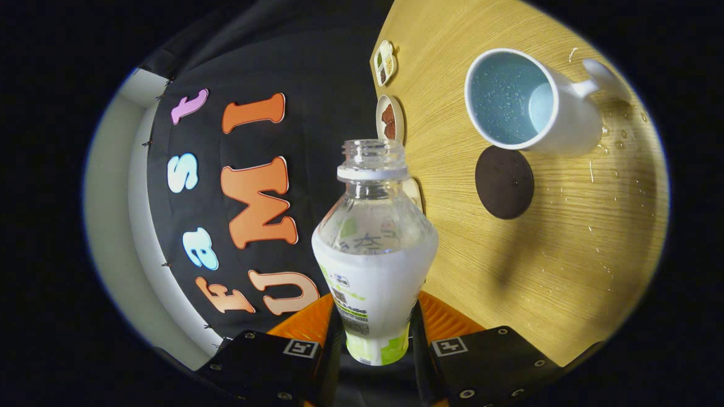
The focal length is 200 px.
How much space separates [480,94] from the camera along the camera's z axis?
115 mm

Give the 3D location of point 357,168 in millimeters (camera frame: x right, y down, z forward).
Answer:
(-2, -17, 82)

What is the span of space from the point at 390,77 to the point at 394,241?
0.534 m

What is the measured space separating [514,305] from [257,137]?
0.846 m

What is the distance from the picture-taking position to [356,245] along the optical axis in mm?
78

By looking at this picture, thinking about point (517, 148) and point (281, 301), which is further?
point (281, 301)

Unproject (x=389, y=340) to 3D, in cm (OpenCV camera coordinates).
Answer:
(1.6, 10.6, 10.5)

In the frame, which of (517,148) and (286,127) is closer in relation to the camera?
(517,148)

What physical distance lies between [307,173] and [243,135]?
31.5cm

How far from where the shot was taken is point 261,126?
0.624 metres

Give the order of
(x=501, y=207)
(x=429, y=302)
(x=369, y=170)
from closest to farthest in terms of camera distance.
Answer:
1. (x=369, y=170)
2. (x=429, y=302)
3. (x=501, y=207)

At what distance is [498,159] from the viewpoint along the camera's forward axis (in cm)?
19.3

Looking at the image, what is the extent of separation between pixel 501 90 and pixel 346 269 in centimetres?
18.6

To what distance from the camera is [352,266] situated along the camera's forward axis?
0.247 ft

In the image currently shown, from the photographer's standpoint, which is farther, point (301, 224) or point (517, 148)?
point (301, 224)

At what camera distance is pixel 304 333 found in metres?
0.082

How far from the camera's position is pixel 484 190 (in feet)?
0.746

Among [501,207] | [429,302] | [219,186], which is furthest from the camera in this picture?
[219,186]

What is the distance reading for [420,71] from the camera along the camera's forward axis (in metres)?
0.290

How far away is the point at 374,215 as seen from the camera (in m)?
0.084

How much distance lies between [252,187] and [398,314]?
2.265 feet

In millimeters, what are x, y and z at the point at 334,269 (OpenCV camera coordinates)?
(-12, 32, 80)

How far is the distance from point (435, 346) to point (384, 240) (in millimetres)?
61
